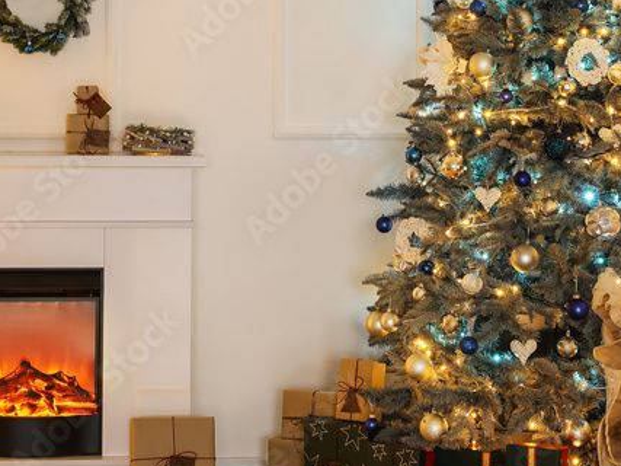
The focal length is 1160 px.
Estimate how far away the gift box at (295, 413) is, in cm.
477.0
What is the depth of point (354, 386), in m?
4.684
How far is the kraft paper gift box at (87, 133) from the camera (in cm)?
472.3
